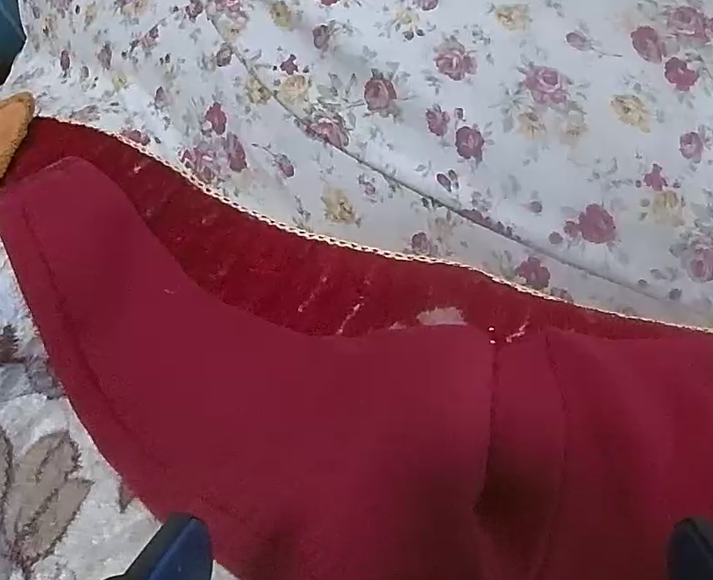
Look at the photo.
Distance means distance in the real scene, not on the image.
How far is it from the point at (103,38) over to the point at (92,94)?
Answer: 5.8 cm
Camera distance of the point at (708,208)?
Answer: 28.7 cm
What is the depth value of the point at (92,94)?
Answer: 45.9 cm
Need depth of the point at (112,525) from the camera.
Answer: 21.0 cm
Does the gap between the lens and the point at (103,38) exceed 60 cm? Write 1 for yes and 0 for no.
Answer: 0
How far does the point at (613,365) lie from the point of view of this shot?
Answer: 23.7 cm
